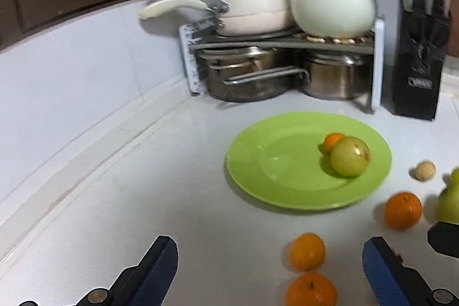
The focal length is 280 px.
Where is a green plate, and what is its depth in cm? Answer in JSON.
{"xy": [273, 171], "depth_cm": 36.6}
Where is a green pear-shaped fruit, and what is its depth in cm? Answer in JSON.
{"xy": [457, 205], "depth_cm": 24.1}
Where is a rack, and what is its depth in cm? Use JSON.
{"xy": [287, 39], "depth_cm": 47.2}
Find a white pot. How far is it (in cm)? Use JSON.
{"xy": [335, 2], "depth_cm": 38.5}
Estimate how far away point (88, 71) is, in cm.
37.4
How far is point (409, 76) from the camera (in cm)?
43.0
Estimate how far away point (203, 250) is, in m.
0.276
